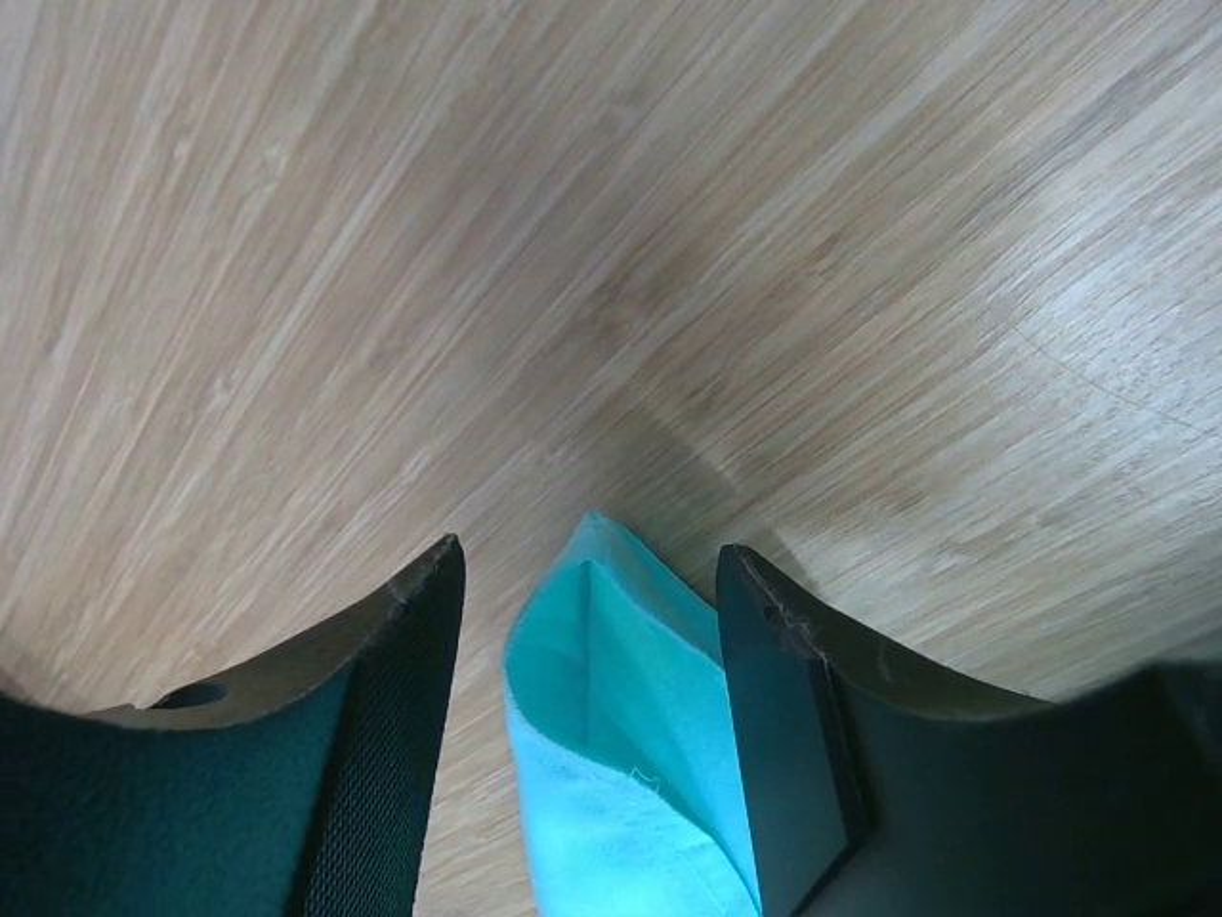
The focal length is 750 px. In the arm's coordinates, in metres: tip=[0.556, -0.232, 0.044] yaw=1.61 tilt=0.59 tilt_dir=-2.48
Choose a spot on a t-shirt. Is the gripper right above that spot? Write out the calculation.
T-shirt: at (611, 765)
Spot straight below the gripper: (605, 541)
Gap right in the picture ≈ 0.004 m
Gap up in the picture ≈ -0.054 m
Picture right, in the arm's axes = (cos(yaw), sin(yaw)) = (cos(1.61), sin(1.61)) = (-0.039, 0.999)
Picture up, in the arm's axes = (-sin(yaw), cos(yaw)) = (-0.999, -0.039)
Move = gap right * picture right + gap up * picture up = 0.004 * (-0.039, 0.999) + (-0.054) * (-0.999, -0.039) = (0.054, 0.006) m
Goal = tip + move = (0.556, -0.232) + (0.054, 0.006) = (0.610, -0.226) m
Length of the move = sqrt(0.054^2 + 0.006^2) = 0.054 m
Lined up (within 0.02 m)? 0.054 >= 0.02, so no
